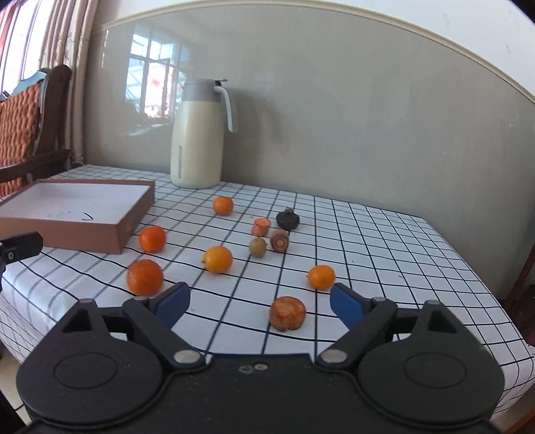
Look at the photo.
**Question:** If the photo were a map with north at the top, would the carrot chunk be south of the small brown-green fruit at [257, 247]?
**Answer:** yes

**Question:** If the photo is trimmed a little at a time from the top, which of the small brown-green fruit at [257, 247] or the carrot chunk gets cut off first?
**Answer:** the small brown-green fruit

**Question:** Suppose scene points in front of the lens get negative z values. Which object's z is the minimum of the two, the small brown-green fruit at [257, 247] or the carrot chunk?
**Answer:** the small brown-green fruit

